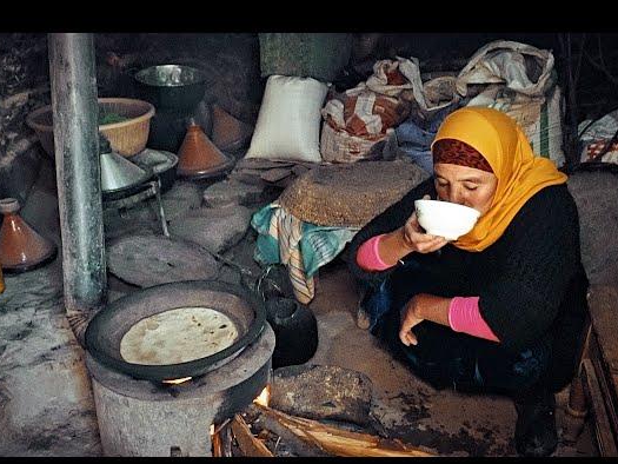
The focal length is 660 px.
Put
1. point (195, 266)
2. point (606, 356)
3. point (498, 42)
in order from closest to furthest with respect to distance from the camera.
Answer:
point (606, 356), point (195, 266), point (498, 42)

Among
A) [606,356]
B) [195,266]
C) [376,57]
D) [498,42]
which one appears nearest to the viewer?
[606,356]

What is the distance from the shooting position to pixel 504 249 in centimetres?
288

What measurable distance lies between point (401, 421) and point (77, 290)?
173 centimetres

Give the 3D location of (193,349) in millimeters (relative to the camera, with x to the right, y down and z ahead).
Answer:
(-441, 448, 2521)

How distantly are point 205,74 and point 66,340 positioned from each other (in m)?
3.20

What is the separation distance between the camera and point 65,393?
10.6ft

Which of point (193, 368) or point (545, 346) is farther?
point (545, 346)

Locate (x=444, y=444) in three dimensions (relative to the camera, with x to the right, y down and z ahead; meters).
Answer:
(0.65, 1.01, 3.10)

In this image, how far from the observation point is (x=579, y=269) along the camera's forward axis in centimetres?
303

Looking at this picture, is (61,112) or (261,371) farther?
(61,112)

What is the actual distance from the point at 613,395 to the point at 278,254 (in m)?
2.66

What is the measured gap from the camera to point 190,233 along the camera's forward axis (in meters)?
4.55

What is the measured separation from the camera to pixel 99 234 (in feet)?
10.5

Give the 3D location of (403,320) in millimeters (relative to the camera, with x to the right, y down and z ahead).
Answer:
(449, 424, 3116)

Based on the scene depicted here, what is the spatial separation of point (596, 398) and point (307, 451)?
110 cm

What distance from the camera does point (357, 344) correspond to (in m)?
3.89

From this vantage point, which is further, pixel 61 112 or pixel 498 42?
pixel 498 42

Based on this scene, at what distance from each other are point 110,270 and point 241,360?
4.45ft

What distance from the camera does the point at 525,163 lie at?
2891 mm

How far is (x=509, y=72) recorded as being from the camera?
15.1 feet

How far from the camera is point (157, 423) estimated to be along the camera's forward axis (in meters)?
2.33

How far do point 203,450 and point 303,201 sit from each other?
1.95 meters
